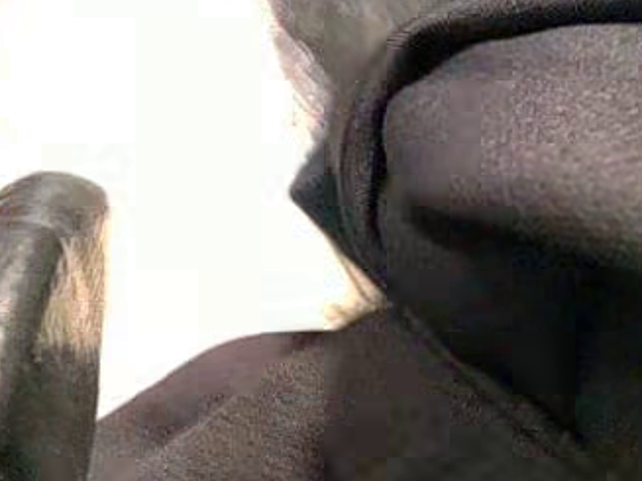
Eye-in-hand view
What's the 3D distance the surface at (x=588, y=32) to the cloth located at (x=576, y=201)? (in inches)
It comes to 0.7 inches.
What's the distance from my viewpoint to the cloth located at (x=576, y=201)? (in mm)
65 millimetres, roughly.
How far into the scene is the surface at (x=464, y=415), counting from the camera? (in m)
It's roughly 0.106 metres from the lens.
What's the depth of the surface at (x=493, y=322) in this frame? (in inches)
That's 3.5 inches.
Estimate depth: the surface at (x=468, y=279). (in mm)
Its depth is about 86 millimetres.
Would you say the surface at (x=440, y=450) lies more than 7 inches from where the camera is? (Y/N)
N
